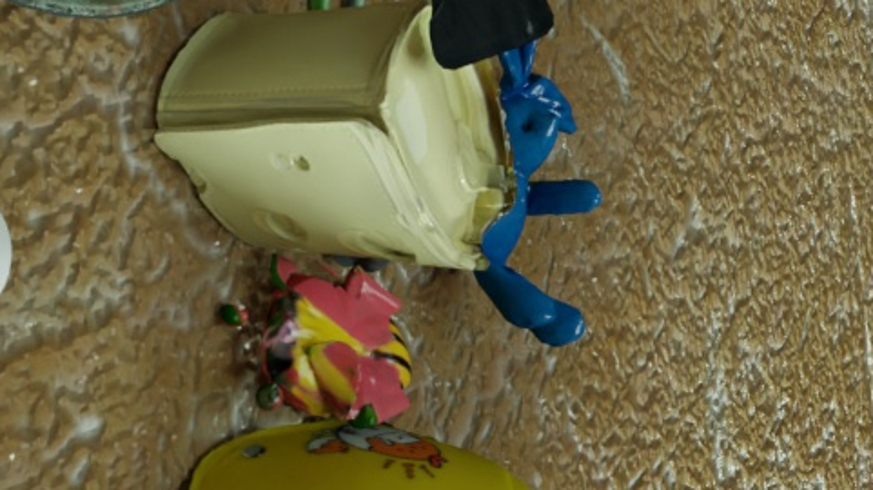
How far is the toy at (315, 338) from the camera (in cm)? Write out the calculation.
Edges: (219, 320), (399, 320)
True size ≈ 7.9 cm
Size in pixels = 399 - 219 = 180 px
Focal length ≈ 1670 px
Distance from the camera = focal length * true size / size in pixels = 1670 * 7.9 / 180 = 73.3 cm
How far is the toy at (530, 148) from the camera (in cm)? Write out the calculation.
Edges: (534, 43), (501, 313)
True size ≈ 13.8 cm
Size in pixels = sqrt((534 - 501)^2 + (313 - 43)^2) = 272 px
Distance from the camera = focal length * true size / size in pixels = 1670 * 13.8 / 272 = 84.7 cm
